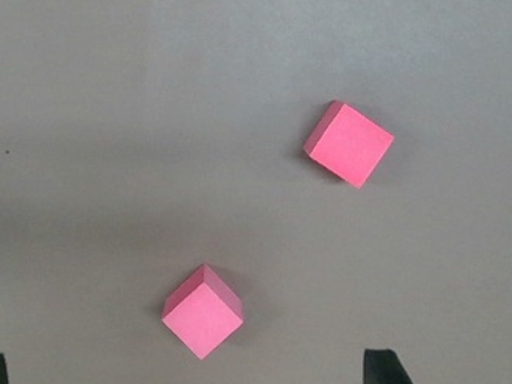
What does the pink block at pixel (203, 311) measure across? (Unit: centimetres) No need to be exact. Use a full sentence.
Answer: Measured across, the pink block at pixel (203, 311) comes to 7 centimetres.
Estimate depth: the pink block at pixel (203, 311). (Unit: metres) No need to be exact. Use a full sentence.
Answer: From where the picture was taken, the pink block at pixel (203, 311) is about 0.60 metres away.
